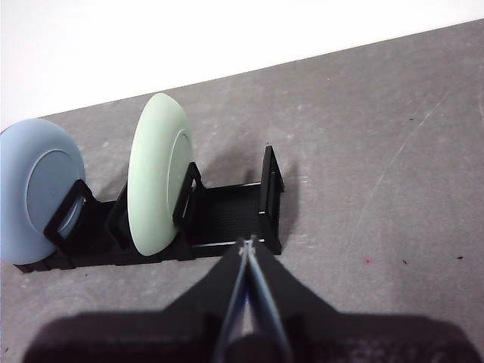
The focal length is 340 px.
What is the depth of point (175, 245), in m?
0.44
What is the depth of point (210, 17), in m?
0.74
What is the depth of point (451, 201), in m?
0.40
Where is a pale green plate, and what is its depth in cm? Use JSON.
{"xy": [162, 151], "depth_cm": 35.4}
